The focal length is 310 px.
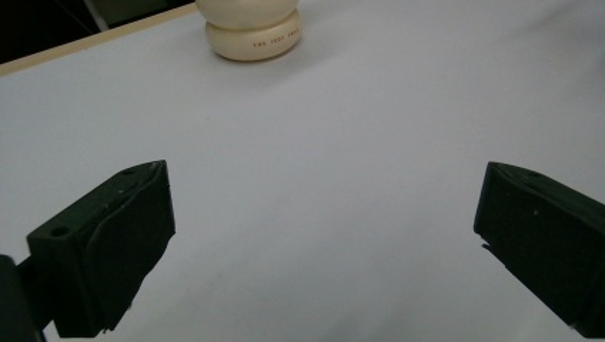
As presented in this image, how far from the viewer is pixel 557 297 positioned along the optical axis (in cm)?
6.8

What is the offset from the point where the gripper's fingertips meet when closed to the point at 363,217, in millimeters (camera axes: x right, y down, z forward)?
(26, 25, 70)

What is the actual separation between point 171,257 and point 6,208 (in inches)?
4.99

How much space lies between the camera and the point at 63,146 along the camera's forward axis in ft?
0.79

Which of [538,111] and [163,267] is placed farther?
[538,111]

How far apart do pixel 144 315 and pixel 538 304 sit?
0.19 m

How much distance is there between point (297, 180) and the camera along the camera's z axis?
0.667ft

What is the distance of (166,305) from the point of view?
0.502ft

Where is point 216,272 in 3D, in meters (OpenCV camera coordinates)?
(-0.046, 0.054, 0.163)

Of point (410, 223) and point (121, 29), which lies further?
point (121, 29)

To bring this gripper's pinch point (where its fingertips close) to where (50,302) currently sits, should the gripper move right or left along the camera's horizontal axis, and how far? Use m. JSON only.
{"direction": "left", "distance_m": 0.059}

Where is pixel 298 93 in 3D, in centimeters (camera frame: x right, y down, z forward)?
(-0.3, -6.8, 27.0)

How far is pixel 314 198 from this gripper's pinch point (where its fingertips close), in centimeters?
8.2

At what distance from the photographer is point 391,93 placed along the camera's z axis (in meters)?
0.26

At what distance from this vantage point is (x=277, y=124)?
0.796ft

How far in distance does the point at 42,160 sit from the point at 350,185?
229mm

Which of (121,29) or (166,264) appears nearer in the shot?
(166,264)

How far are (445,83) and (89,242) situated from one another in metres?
0.28

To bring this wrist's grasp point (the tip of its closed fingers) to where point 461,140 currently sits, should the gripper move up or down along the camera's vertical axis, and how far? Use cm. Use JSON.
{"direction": "up", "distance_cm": 2.4}

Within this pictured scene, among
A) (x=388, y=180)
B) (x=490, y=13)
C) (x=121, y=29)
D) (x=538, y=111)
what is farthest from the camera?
(x=121, y=29)

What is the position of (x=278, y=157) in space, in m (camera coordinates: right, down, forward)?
(-0.017, -0.010, 0.218)

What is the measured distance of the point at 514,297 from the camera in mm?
147

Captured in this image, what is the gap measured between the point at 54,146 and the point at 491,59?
15.22 inches

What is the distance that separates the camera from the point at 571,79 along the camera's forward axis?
262mm

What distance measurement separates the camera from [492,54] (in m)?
0.30

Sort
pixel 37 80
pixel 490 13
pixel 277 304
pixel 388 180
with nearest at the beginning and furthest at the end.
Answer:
pixel 277 304 → pixel 388 180 → pixel 37 80 → pixel 490 13

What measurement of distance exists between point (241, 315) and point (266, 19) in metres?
0.25
